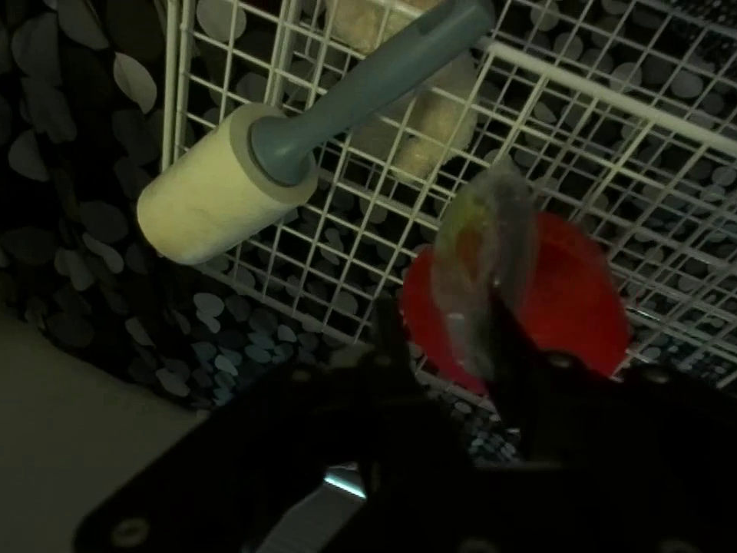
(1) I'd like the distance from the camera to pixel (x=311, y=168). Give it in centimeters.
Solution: 32.2
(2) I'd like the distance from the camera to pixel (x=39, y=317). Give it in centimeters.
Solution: 114.0
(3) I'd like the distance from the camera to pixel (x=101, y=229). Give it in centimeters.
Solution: 89.3
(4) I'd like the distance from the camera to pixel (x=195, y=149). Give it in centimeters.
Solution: 31.3
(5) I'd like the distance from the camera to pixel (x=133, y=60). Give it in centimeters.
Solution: 73.4
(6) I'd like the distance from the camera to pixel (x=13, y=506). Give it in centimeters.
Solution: 111.8
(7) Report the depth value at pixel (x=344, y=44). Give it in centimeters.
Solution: 47.8
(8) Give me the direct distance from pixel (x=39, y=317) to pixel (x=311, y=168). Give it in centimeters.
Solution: 105.9
